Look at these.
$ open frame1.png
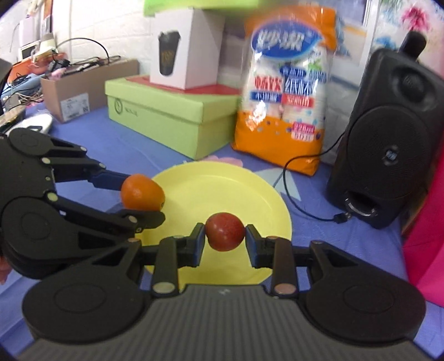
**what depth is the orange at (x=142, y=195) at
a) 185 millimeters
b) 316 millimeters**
a

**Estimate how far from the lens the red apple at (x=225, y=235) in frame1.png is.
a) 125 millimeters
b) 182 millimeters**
a

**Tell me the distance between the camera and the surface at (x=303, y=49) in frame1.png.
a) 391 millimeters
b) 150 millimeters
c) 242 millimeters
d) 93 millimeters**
c

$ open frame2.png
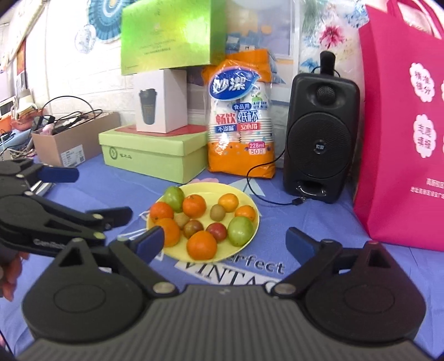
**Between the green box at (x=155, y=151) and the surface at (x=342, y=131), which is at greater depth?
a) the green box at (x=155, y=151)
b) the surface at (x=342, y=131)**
a

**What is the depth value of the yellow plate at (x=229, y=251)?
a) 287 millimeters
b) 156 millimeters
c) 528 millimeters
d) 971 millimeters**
a

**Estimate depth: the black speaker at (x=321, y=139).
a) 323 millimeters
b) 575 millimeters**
a

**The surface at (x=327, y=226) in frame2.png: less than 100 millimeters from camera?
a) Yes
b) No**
b

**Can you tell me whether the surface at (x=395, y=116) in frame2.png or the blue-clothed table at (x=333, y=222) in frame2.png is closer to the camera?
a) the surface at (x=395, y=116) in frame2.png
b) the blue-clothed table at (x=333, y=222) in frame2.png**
a

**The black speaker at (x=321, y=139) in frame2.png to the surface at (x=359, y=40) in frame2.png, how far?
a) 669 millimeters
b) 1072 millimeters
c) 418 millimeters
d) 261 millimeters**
d

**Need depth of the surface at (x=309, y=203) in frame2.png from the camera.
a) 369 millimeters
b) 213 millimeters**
a

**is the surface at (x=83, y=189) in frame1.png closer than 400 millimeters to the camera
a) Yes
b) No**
a

